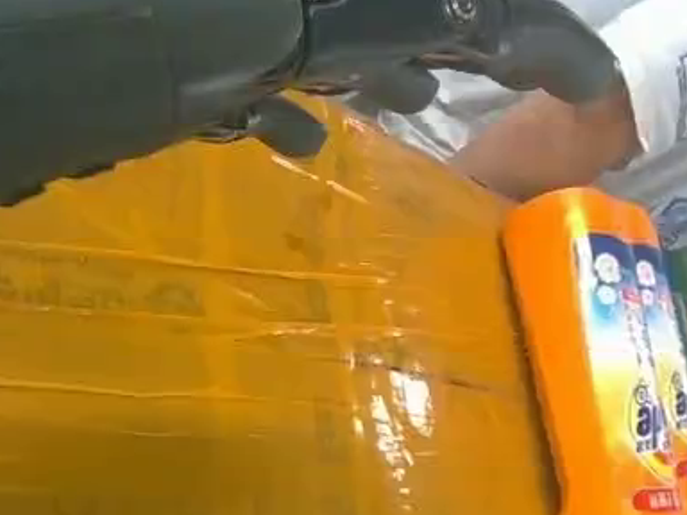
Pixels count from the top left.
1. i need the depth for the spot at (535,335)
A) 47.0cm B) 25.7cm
A) 47.0cm
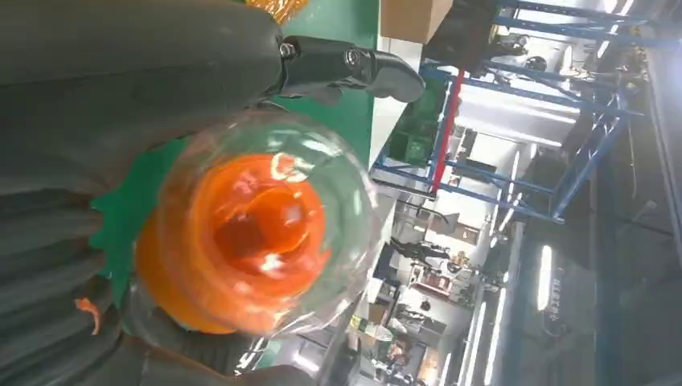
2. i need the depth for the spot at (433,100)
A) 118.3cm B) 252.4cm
B) 252.4cm
